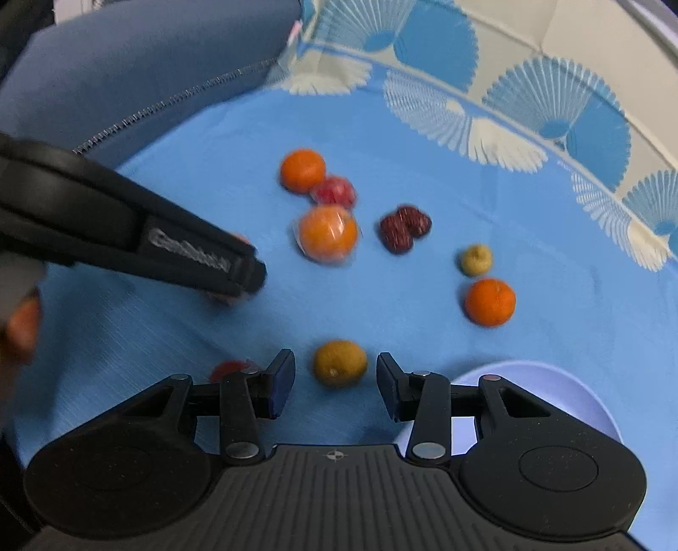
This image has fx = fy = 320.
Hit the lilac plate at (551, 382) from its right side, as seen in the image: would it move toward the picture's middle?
Yes.
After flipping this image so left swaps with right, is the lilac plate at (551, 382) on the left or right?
Left.
